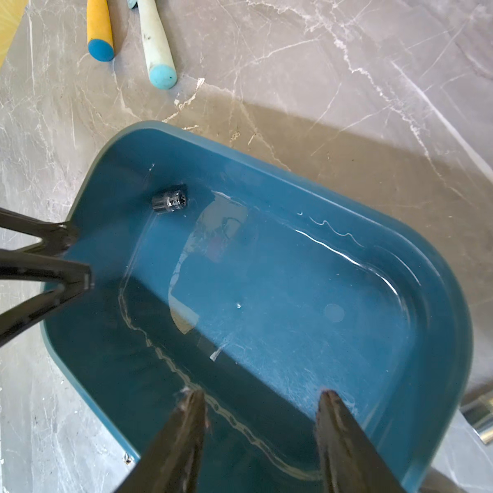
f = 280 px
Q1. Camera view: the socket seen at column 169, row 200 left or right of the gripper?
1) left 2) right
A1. 1

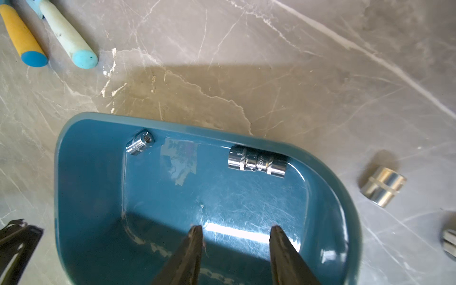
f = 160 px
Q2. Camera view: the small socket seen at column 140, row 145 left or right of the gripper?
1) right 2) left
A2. 2

